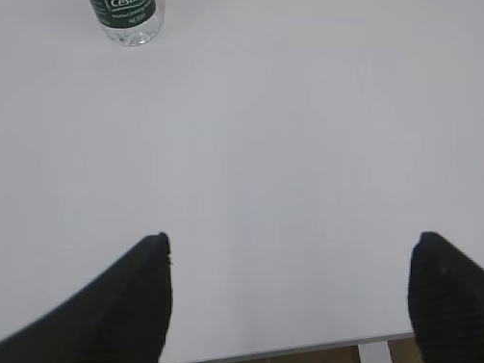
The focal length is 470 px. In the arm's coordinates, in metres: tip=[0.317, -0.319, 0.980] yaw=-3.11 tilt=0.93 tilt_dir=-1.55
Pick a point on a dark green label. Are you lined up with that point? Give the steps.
Dark green label: at (122, 1)
Going straight down, the gripper lands at: (276, 349)
Error right in the picture ≈ -0.139 m
Error up in the picture ≈ 0.293 m
Picture right, in the arm's axes = (cos(yaw), sin(yaw)) = (cos(-3.11), sin(-3.11)) = (-1.000, -0.032)
Picture up, in the arm's axes = (-sin(yaw), cos(yaw)) = (0.032, -1.000)
Move = error right * picture right + error up * picture up = -0.139 * (-1.000, -0.032) + 0.293 * (0.032, -1.000) = (0.148, -0.289) m
Goal = tip + move = (0.317, -0.319) + (0.148, -0.289) = (0.465, -0.608) m
Distance to move = sqrt(0.148^2 + (-0.289)^2) = 0.325 m
Lined up (within 0.02 m)? 0.325 >= 0.02, so no
